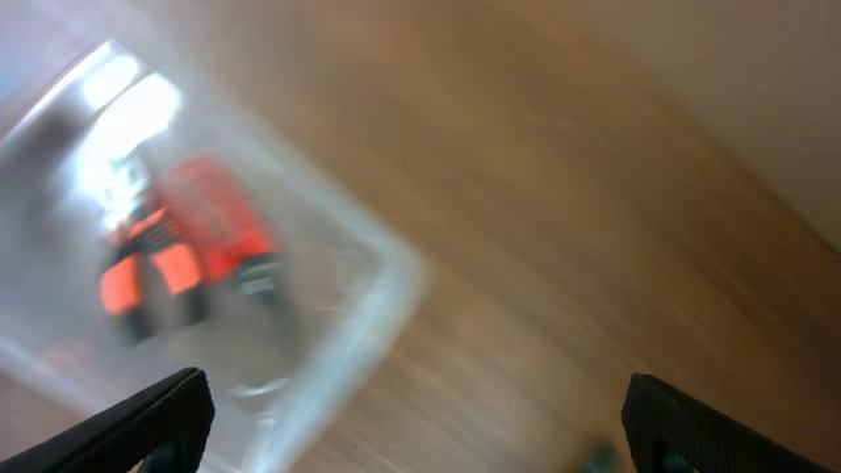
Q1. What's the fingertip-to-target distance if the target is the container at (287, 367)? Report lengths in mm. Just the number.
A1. 296

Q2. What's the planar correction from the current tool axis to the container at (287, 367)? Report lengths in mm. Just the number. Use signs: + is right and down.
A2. -111, 179

